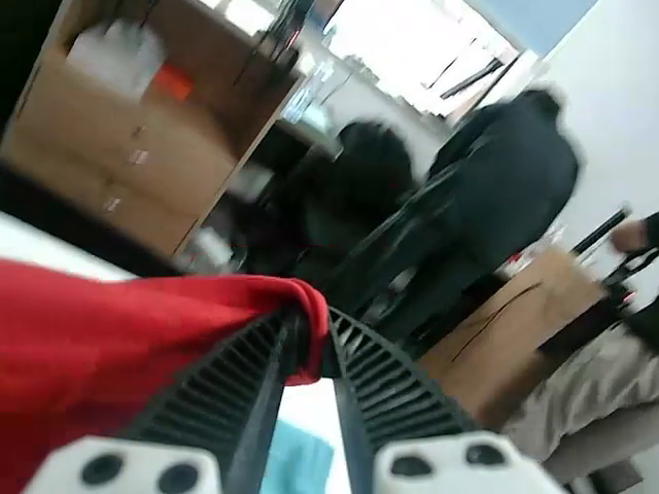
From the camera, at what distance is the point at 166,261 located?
119.2 centimetres

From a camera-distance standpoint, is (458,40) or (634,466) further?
(458,40)

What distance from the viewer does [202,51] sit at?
1460mm

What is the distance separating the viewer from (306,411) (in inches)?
22.93

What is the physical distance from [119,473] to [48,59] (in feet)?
4.675

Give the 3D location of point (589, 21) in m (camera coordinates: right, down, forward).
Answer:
(1.120, -1.019, 2.090)

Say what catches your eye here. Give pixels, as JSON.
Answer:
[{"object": "turquoise cloth", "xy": [300, 459]}]

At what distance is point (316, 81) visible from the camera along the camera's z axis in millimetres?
2243

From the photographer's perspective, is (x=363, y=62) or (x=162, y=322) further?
(x=363, y=62)

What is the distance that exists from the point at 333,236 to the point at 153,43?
89.4 centimetres

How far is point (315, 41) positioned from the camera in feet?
7.127

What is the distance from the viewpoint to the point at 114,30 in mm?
1319

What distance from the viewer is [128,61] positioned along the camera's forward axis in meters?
1.313

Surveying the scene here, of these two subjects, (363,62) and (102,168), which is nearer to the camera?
(102,168)

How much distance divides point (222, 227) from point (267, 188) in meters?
0.296

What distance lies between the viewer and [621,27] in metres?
2.095

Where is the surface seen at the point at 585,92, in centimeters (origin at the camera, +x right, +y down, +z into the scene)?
(116.6, -74.0, 221.9)

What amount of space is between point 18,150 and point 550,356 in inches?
71.09
